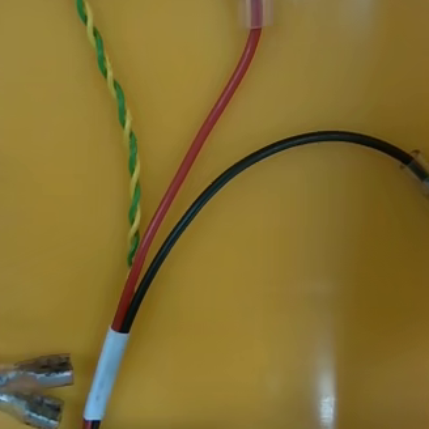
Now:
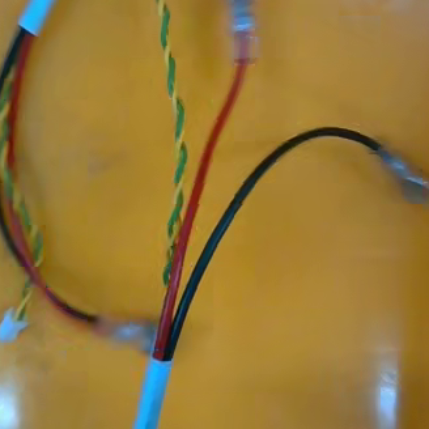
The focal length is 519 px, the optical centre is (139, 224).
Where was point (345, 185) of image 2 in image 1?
[252, 206]
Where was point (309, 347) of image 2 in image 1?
[219, 398]
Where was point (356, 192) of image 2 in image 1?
[265, 216]
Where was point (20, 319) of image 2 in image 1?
out of view
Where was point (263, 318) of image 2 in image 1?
[162, 367]
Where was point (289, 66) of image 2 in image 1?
[177, 61]
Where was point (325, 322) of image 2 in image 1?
[236, 369]
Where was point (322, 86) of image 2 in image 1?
[218, 87]
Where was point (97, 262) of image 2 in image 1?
out of view
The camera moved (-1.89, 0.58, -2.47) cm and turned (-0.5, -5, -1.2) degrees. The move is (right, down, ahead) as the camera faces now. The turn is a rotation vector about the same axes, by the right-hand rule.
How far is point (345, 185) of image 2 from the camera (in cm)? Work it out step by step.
Match in image 1: (252, 206)
Lens distortion: small
With the camera's turn undone = (252, 206) rotated by (0.5, 5, 1.2) degrees = (301, 204)
Shift in x = 301 - 345 = -44 px
Pixels from centre = 301 - 139 = 162 px
Depth = (focal length × move right - pixels from centre × move ahead) / shift = (519 × (-1.89) - 162 × (-2.47)) / (-44) = (-980.91 - (-400.14)) / (-44) = -580.77 / (-44) = 13.2 cm
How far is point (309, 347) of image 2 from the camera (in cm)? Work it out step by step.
Match in image 1: (219, 398)
Lens distortion: small
With the camera's turn undone = (219, 398) rotated by (0.5, 5, 1.2) degrees = (262, 398)
Shift in y = 398 - 347 = 51 px
Pixels from centre = 398 - 224 = 174 px
Depth = (focal length × move down - pixels from centre × move ahead) / shift = (519 × 0.58 - 174 × (-2.47)) / 51 = (301.02 - (-429.78)) / 51 = 730.8 / 51 = 14.3 cm
